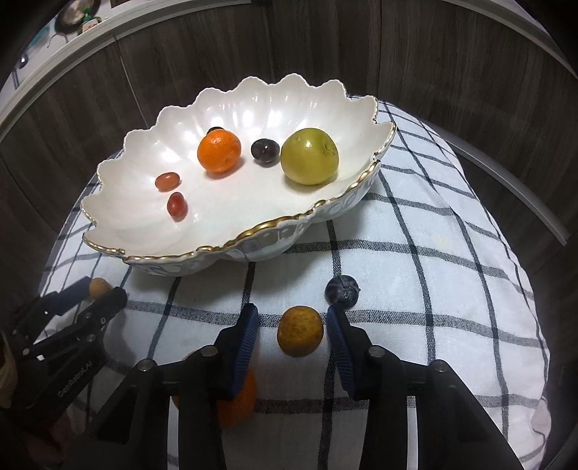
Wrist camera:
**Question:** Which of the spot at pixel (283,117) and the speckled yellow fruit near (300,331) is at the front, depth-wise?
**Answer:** The speckled yellow fruit near (300,331).

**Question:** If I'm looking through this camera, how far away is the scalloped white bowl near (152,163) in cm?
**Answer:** 21.6 centimeters.

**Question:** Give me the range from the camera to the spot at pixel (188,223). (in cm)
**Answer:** 17.8 centimeters.

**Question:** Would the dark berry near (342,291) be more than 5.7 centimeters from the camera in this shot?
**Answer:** Yep.

